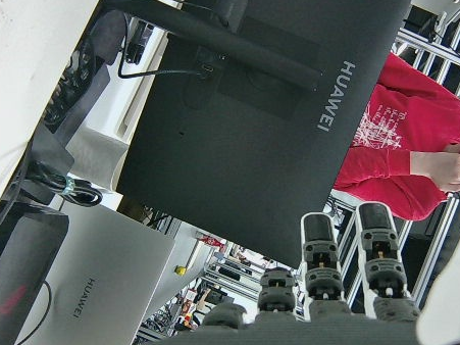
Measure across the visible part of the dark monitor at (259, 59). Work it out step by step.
True size ≈ 28.1 cm
Edge pixels: (176, 24), (365, 104)
Size in pixels = √((365 − 176)² + (104 − 24)²) = 205 px
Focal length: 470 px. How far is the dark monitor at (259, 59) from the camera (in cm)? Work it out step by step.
Distance from the camera = focal length × true size / size in pixels = 470 × 28.1 / 205 = 64.4 cm
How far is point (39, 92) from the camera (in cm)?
47.4
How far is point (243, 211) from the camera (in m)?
0.71
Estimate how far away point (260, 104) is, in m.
0.69
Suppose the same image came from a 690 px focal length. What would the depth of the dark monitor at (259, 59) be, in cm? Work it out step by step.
Distance from the camera = focal length × true size / size in pixels = 690 × 28.1 / 205 = 94.6 cm
